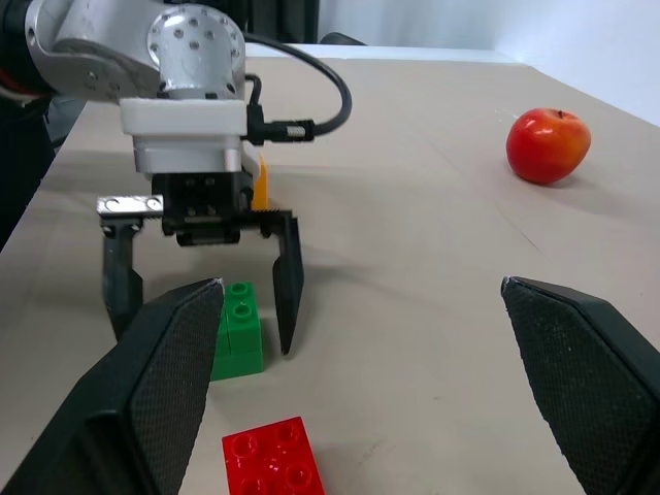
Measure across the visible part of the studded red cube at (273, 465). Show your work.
Physical size ≈ 2.9 cm
Endpoints: (228, 478), (312, 455)
Apparent size = sqrt((312 - 228)^2 + (478 - 455)^2) = 87 px
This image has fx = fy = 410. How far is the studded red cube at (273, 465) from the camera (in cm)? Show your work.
Distance = focal length * physical size / apparent size = 410 * 2.9 / 87 = 13.7 cm
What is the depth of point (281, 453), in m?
0.143
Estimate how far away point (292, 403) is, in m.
0.198
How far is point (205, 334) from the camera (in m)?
0.089
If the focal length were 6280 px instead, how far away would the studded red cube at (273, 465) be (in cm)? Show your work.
Distance = focal length * physical size / apparent size = 6280 * 2.9 / 87 = 209.3 cm
